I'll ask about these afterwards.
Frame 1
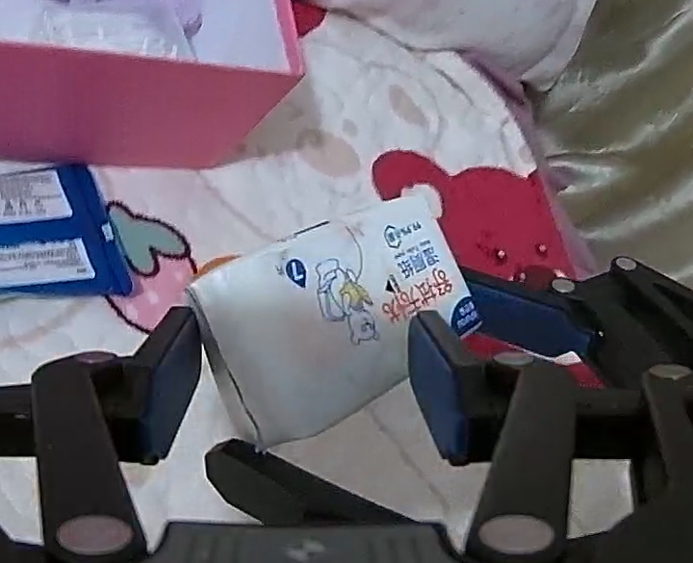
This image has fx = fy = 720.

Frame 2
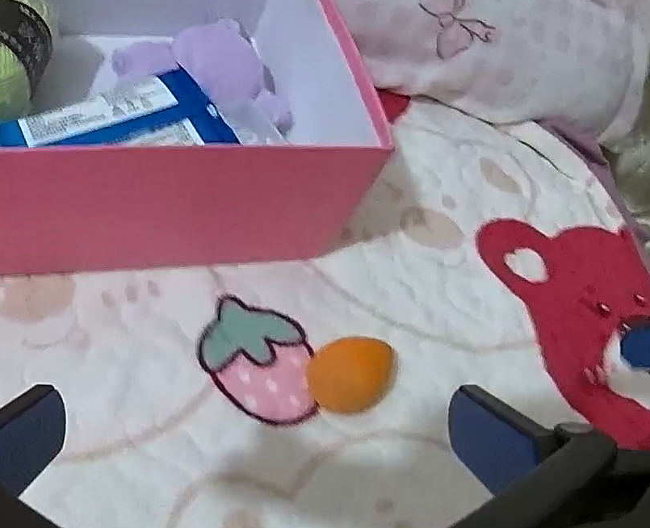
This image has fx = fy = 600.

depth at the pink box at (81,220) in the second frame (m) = 0.269
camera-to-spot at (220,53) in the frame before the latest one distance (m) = 0.410
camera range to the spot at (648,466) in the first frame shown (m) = 0.083
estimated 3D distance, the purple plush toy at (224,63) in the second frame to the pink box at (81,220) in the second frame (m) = 0.166
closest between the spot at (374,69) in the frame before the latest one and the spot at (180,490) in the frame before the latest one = spot at (180,490) in the frame before the latest one
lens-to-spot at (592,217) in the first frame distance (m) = 0.882
